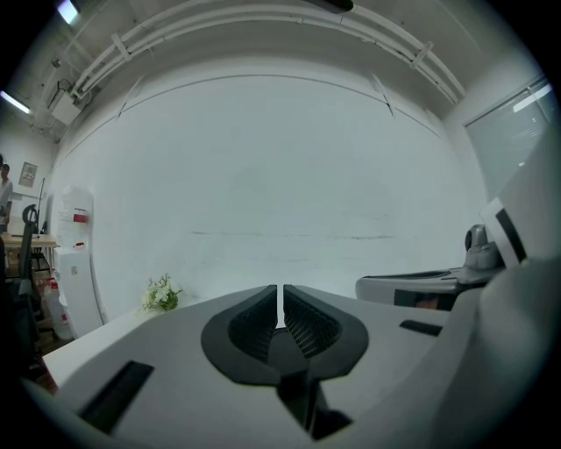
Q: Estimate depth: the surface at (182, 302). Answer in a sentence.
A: From the viewpoint of this photo, the surface at (182, 302) is 428 mm away.
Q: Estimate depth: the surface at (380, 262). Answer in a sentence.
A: From the viewpoint of this photo, the surface at (380, 262) is 555 mm away.
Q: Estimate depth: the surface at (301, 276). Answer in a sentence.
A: From the viewpoint of this photo, the surface at (301, 276) is 528 mm away.
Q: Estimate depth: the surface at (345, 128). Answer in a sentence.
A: From the viewpoint of this photo, the surface at (345, 128) is 604 mm away.
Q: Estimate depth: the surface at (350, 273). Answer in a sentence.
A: From the viewpoint of this photo, the surface at (350, 273) is 543 mm away.
